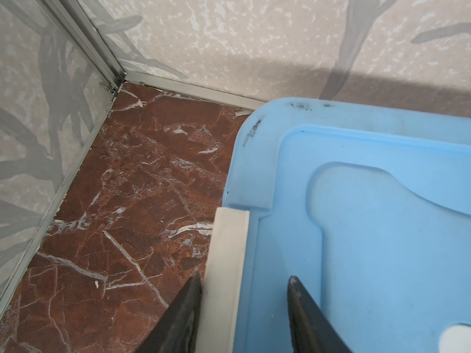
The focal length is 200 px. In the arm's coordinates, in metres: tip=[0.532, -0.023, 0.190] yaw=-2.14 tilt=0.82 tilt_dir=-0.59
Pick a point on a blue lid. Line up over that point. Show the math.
Blue lid: at (383, 196)
Going straight down, the gripper lands at: (242, 290)
Gap right in the picture ≈ 0.078 m
Gap up in the picture ≈ 0.043 m
Picture right, in the arm's axes = (cos(yaw), sin(yaw)) = (cos(-2.14), sin(-2.14)) = (-0.539, -0.842)
Picture up, in the arm's axes = (-sin(yaw), cos(yaw)) = (0.842, -0.539)
Move = gap right × picture right + gap up × picture up = 0.078 × (-0.539, -0.842) + 0.043 × (0.842, -0.539) = (-0.006, -0.089) m
New position = tip + move = (0.532, -0.023) + (-0.006, -0.089) = (0.526, -0.112) m
Length of the move = √((-0.006)² + (-0.089)²) = 0.089 m
Already lined up (within 0.02 m)? 0.089 ≥ 0.02, so no
